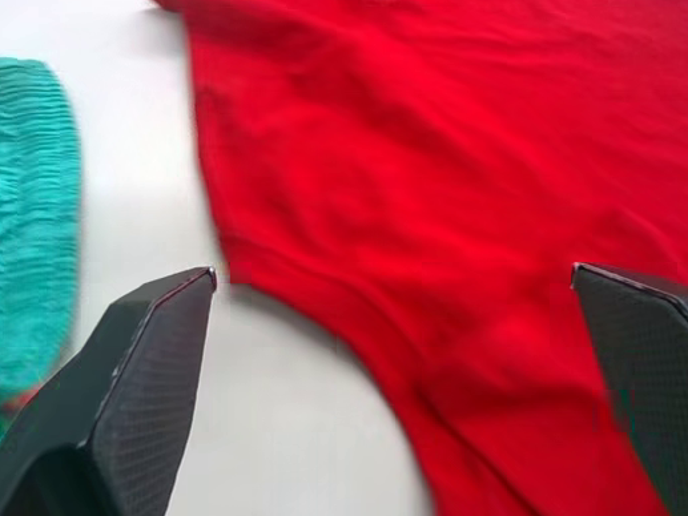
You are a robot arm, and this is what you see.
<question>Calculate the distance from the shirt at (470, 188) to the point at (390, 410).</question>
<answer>Close to 105 millimeters.</answer>
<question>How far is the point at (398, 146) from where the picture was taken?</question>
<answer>The point at (398, 146) sits about 248 millimeters away.</answer>
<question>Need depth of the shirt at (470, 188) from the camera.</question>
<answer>It's about 234 millimeters away.</answer>
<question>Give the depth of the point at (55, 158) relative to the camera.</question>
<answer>Maybe 230 millimeters.</answer>
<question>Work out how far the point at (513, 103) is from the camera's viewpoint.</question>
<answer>It's about 265 millimeters away.</answer>
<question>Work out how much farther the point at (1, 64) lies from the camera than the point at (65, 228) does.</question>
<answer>About 33 millimeters further away.</answer>
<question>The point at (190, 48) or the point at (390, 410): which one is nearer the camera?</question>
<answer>The point at (390, 410) is nearer.</answer>
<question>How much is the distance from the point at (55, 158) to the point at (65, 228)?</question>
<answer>I'd say 39 millimeters.</answer>
